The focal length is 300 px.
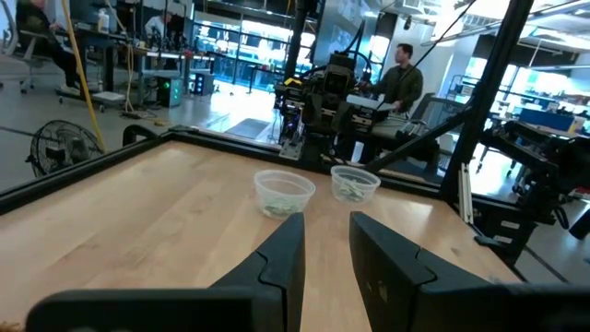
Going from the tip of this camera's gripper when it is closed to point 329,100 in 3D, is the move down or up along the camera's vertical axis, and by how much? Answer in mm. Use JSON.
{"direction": "up", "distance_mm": 152}

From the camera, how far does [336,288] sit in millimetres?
359

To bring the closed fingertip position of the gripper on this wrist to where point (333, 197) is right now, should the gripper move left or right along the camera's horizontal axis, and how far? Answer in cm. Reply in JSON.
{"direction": "right", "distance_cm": 6.5}

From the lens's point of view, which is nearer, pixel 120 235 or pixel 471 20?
pixel 120 235

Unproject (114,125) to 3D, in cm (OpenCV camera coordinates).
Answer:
(-214.6, -51.1, 348.1)

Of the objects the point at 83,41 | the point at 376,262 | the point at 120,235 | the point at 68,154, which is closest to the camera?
the point at 376,262

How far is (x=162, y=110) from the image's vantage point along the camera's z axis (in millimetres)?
4496

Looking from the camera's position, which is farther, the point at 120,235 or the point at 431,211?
the point at 431,211

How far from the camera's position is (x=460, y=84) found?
4570 millimetres

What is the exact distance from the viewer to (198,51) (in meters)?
4.733

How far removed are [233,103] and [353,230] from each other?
5.266m

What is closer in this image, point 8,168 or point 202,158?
point 202,158

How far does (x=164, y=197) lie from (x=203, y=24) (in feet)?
16.602

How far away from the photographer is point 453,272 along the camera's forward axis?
0.063m

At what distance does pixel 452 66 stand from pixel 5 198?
17.419 feet

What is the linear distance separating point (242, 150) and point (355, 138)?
575 mm

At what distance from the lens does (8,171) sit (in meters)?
2.066

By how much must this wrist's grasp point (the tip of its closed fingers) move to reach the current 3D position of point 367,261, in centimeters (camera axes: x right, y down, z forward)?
(1.0, 0.7, -2.4)

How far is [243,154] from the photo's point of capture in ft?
2.517

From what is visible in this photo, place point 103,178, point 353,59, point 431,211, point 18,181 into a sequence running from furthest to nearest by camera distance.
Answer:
point 18,181
point 431,211
point 353,59
point 103,178

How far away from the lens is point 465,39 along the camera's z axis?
4452mm

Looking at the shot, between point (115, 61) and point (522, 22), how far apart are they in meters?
4.744

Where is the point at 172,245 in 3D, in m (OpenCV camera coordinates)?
(-0.158, 0.097, 0.377)

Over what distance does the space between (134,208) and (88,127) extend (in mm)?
3497

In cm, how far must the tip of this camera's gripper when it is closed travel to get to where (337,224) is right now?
41.7

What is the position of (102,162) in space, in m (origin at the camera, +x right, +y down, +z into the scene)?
(-0.350, -0.012, 0.533)

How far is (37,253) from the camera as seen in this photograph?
0.320m
